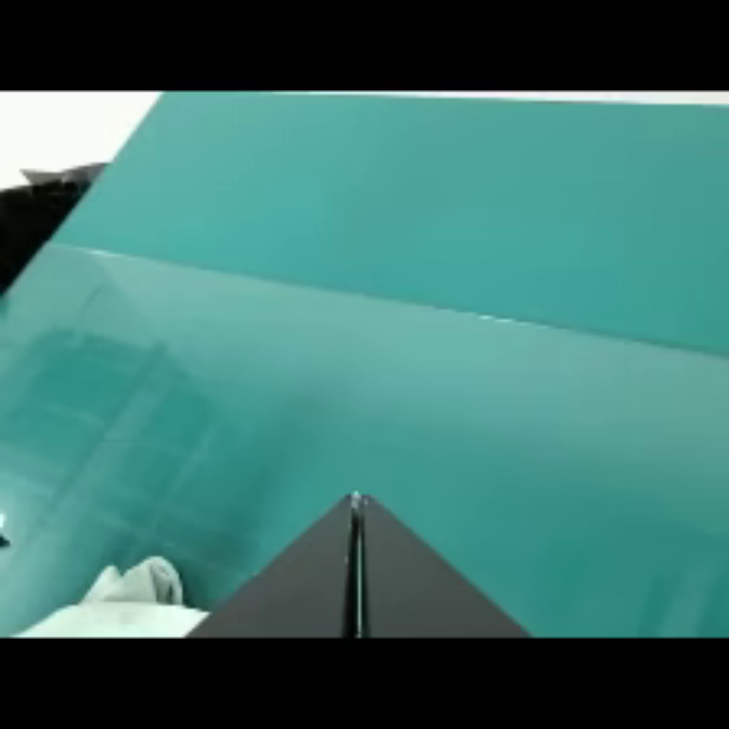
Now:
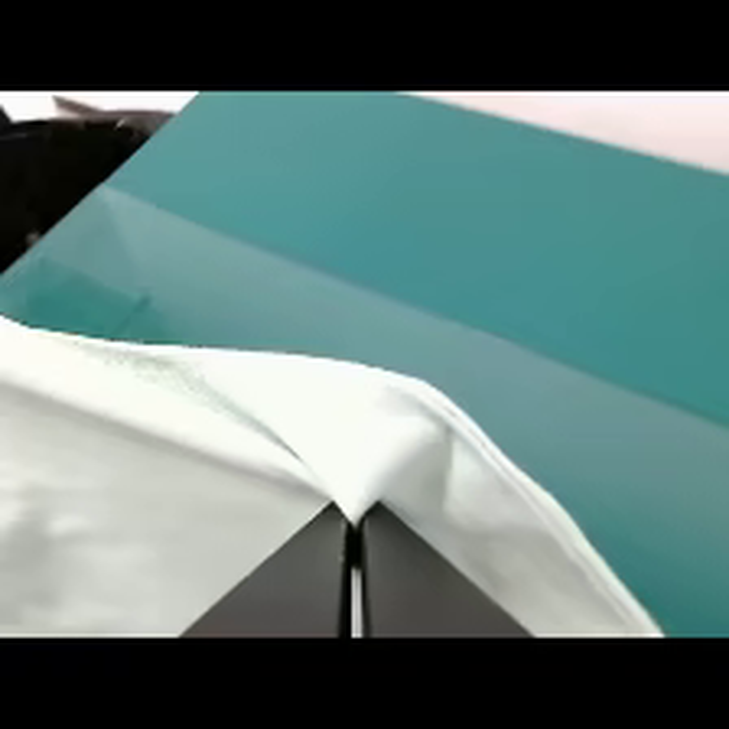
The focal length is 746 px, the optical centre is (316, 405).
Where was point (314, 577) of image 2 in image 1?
on the gripper
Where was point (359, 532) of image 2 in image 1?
on the gripper
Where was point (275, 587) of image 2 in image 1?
on the gripper
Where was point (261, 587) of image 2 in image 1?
on the gripper
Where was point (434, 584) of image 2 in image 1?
on the gripper
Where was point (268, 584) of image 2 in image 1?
on the gripper
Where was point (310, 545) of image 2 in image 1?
on the gripper
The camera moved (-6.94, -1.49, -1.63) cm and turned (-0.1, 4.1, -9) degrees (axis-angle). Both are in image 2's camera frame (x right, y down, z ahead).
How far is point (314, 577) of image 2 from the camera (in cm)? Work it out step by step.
Same point in image 1: it moves with the camera, so can't triangulate
Depth by eye ≈ 12.2 cm
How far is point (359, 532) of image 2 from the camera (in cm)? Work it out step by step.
Same point in image 1: it moves with the camera, so can't triangulate
Depth by eye ≈ 14.7 cm
